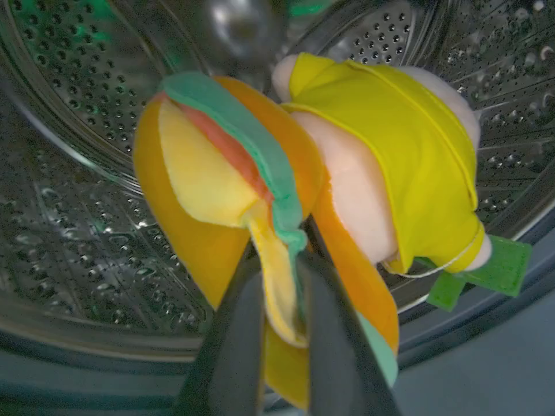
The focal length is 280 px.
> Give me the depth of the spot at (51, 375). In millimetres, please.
141 millimetres, roughly.
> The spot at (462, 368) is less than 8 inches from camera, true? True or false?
true
